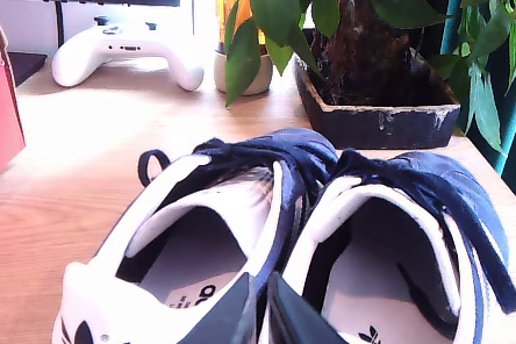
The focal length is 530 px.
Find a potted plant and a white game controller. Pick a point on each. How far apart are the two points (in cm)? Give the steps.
Potted plant: pixel (374, 35), depth ≈ 45.8 cm
White game controller: pixel (124, 52), depth ≈ 56.5 cm
Offset across the image ≈ 24.2 cm
Depth offset = 56.5 - 45.8 = 10.7 cm
Total distance = √(offset across the image² + depth offset²) = √(24.2² + 10.7²) = 26.5 cm
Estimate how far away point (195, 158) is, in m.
0.259
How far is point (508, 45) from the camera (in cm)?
44.7
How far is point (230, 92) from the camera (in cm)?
51.8
